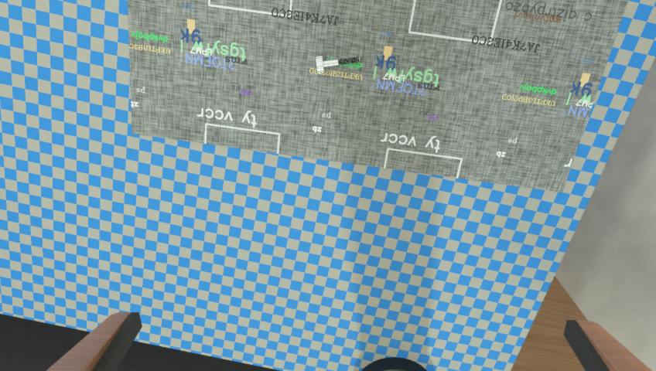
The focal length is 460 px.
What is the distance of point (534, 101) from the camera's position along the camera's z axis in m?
0.40

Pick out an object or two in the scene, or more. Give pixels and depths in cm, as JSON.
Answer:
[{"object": "bolt", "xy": [333, 62], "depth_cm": 38.8}]

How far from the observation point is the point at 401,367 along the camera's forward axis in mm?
498

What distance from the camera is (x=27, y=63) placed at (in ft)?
1.36

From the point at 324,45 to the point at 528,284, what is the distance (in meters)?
0.31

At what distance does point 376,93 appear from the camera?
40.5 centimetres

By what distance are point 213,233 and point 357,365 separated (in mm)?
221

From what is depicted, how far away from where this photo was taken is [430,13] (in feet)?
1.24

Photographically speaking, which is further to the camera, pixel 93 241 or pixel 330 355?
pixel 330 355

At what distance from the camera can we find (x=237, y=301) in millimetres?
496

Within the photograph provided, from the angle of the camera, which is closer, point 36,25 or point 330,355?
point 36,25

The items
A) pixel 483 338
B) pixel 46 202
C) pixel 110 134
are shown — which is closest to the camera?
pixel 110 134

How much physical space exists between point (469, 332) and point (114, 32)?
1.500 ft

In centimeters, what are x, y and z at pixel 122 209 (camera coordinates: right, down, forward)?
(-20.7, 2.5, 46.3)

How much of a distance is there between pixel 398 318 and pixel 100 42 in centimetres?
39.5

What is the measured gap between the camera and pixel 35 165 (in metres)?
0.45

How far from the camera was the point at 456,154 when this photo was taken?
0.42 metres

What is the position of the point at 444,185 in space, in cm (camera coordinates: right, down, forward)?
(11.0, 0.0, 43.5)
